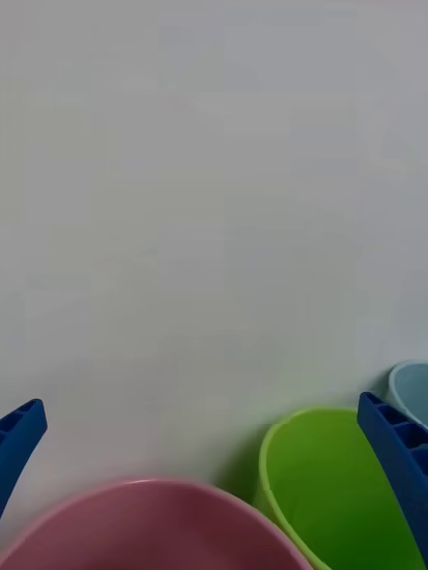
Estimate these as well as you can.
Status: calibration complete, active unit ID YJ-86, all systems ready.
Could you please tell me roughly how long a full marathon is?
A full marathon is about 42.2 kilometres long.
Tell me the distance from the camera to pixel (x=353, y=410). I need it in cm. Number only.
34.4
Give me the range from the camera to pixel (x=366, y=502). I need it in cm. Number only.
34.3
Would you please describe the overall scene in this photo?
Several round, open containers in different colours sit along the bottom and right of the view, against a plain pale surface. Blue gripper fingers reach in from the left and right edges. Most of the picture is empty, with soft, greyish lighting.
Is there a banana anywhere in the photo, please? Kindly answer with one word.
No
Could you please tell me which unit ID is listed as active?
The active unit ID is YJ-86.
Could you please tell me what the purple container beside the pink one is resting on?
That container is green, not purple.
